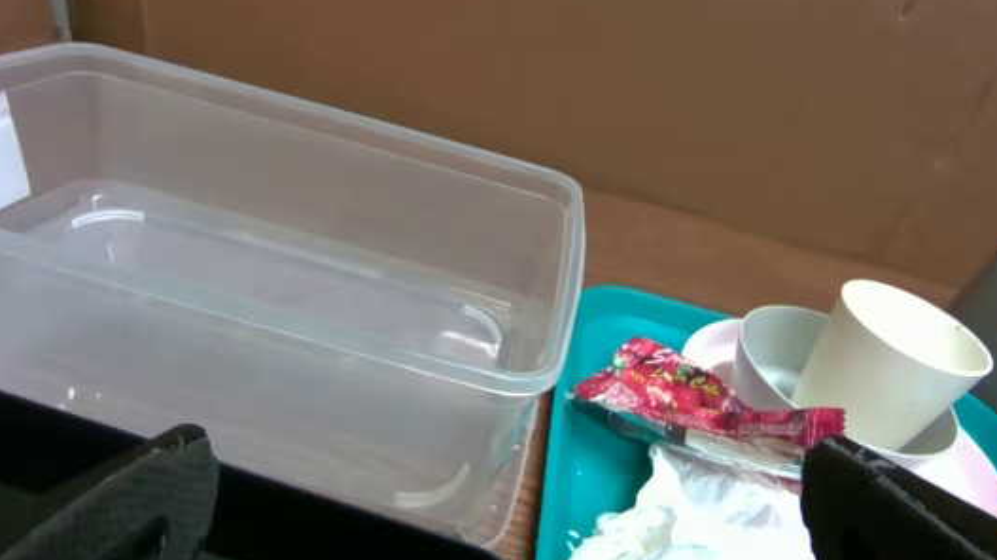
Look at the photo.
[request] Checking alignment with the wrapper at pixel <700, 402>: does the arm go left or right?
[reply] right
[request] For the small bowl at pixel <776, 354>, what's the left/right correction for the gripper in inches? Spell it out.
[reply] right seven inches
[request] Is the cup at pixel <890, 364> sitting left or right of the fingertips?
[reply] right
